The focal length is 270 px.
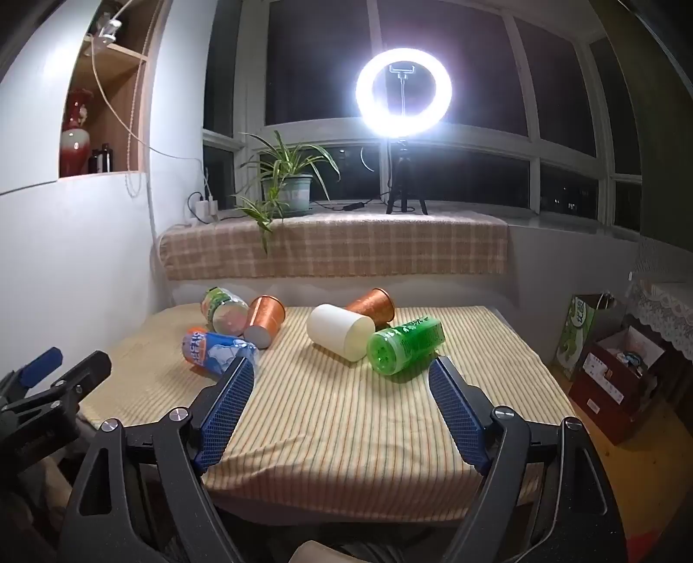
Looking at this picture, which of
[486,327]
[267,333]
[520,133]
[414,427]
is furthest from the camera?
[520,133]

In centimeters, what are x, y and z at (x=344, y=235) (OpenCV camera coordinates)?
(0.4, -11.6, 57.8)

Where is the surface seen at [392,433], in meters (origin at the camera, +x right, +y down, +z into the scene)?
(0.056, 0.163, 0.266)

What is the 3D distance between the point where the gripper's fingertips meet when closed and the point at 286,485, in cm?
20.0

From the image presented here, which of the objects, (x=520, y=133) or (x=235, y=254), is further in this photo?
(x=520, y=133)

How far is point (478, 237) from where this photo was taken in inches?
21.67

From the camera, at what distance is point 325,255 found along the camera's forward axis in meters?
0.60

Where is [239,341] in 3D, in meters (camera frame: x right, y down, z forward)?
(-0.143, 0.072, 0.345)

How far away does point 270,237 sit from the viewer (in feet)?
1.94

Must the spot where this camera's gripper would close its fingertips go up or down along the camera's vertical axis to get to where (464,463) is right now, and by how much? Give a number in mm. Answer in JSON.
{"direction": "down", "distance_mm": 145}

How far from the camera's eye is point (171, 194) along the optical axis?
0.66 metres

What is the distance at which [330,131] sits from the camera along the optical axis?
1.14m

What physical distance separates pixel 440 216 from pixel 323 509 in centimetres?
60.3

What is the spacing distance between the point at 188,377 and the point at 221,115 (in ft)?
4.15

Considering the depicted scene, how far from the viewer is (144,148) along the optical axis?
1.699 feet

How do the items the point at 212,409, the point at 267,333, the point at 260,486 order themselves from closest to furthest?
the point at 212,409 < the point at 260,486 < the point at 267,333

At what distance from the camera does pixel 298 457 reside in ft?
0.78

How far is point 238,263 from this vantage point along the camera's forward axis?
24.36 inches

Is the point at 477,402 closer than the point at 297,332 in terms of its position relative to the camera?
Yes

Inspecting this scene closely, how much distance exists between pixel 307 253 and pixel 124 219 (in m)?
0.49

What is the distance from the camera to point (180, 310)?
591 mm

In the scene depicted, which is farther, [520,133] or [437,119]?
[520,133]

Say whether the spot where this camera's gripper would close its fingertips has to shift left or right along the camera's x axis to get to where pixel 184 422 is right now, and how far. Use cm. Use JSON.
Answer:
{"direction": "left", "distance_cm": 5.3}

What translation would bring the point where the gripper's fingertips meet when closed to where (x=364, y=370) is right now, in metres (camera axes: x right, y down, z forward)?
(0.032, 0.084, 0.253)

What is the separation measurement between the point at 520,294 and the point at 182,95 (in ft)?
3.98

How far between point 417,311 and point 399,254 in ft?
0.43
